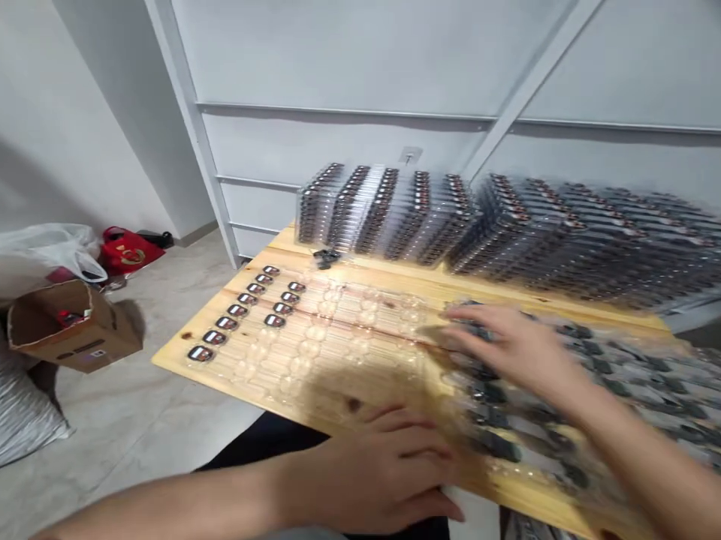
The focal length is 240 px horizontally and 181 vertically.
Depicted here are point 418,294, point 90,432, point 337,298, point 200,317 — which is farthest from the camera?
point 90,432

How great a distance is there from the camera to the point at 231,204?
3.404ft

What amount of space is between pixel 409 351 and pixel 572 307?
354 mm

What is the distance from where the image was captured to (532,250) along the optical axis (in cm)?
52.3

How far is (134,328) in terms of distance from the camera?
2.936 feet

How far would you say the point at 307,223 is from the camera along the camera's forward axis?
0.545 metres

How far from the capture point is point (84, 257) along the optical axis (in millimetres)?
898

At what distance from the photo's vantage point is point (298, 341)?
0.372 meters

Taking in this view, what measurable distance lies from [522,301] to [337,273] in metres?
0.368

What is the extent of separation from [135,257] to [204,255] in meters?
0.453

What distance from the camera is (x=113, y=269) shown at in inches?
44.54

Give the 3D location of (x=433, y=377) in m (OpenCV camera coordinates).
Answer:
(0.098, 0.205, 0.389)

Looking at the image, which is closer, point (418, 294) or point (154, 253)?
point (418, 294)

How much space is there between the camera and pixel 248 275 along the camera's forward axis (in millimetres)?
457

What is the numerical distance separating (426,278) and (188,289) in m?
1.463

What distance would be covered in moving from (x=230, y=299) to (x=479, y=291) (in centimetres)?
50.1

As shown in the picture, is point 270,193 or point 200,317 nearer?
point 200,317

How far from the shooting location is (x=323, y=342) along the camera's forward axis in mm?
383

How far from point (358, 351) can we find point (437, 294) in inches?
9.24

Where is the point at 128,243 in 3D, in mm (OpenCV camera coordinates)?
(-1362, -214, 1115)

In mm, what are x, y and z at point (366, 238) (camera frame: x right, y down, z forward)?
(9, -94, 564)

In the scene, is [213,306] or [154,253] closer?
[213,306]

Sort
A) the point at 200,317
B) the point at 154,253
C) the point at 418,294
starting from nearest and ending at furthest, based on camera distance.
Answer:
1. the point at 200,317
2. the point at 418,294
3. the point at 154,253
